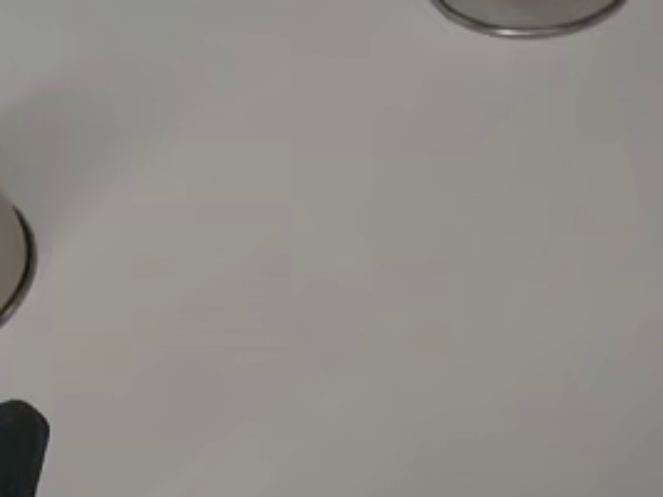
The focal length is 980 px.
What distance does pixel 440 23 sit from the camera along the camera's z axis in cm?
30.3

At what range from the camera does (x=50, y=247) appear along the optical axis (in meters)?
0.26

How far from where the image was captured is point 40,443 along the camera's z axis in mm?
101

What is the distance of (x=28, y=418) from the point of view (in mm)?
98

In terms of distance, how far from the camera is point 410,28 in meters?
0.30
